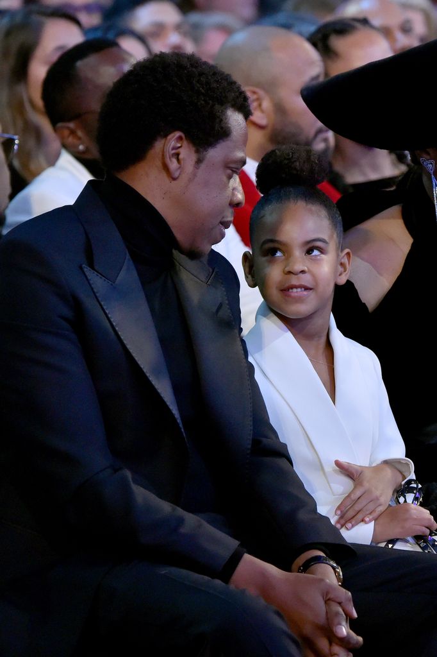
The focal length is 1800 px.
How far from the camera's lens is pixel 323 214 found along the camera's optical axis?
4398mm

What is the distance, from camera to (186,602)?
9.68 ft

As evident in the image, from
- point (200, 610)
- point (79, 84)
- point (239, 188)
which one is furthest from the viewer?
point (79, 84)

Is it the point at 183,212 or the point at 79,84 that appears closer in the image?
the point at 183,212

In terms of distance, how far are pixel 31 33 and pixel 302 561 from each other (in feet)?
15.7

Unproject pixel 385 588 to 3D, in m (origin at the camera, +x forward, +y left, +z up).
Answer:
(3.47, -0.32, -0.50)

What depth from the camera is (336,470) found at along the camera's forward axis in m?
4.07

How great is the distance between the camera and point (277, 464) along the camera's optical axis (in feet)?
12.2

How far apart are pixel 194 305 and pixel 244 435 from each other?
29 centimetres

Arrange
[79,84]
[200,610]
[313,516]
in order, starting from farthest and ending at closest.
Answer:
[79,84] > [313,516] > [200,610]

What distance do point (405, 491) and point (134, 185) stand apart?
1034 mm

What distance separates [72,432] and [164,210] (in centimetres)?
70

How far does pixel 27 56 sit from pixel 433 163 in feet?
10.8

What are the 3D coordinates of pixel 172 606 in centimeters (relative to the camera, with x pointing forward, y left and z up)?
(295, 8, -46)

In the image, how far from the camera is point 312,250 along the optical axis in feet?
14.3

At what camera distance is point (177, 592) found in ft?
9.80

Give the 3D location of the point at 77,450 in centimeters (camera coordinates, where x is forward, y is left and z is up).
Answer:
(311, 24, -21)

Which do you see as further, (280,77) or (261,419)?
(280,77)

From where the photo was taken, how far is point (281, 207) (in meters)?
4.36

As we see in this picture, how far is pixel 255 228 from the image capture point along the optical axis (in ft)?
14.5

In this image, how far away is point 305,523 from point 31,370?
26.8 inches

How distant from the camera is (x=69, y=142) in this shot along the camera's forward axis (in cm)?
639

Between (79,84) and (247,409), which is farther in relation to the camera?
(79,84)
